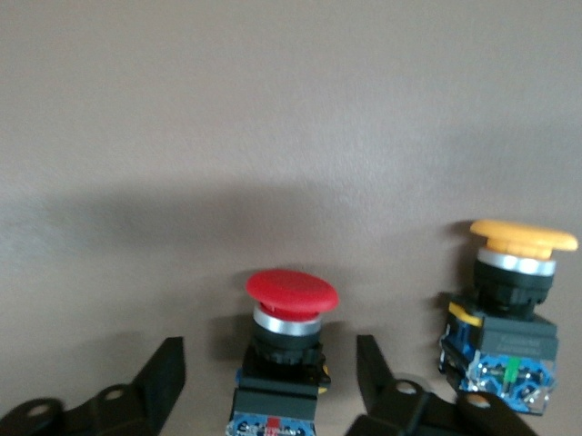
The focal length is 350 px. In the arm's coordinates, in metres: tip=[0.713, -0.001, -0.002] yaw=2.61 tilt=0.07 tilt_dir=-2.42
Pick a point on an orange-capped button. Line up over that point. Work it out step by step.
Orange-capped button: at (515, 304)
Going straight down, the gripper lands at: (269, 347)
Error right in the image ≈ 0.099 m
Error up in the image ≈ 0.025 m
Image right, in the arm's axes = (cos(yaw), sin(yaw)) = (cos(2.61), sin(2.61)) = (-0.862, 0.507)
Image up, in the arm's axes = (-sin(yaw), cos(yaw)) = (-0.507, -0.862)
Move = error right · image right + error up · image up = 0.099 · (-0.862, 0.507) + 0.025 · (-0.507, -0.862) = (-0.098, 0.029) m
New position = tip + move = (0.713, -0.001) + (-0.098, 0.029) = (0.615, 0.028) m
Distance to move = √((-0.098)² + 0.029²) = 0.102 m
Already lined up (within 0.02 m)? 0.102 ≥ 0.02, so no
